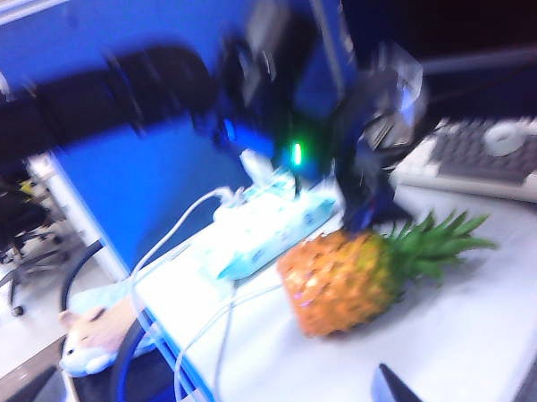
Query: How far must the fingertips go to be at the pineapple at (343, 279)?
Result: 321 mm
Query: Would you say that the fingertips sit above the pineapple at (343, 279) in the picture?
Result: no
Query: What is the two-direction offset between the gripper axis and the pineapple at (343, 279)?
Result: right by 90 mm, down by 183 mm
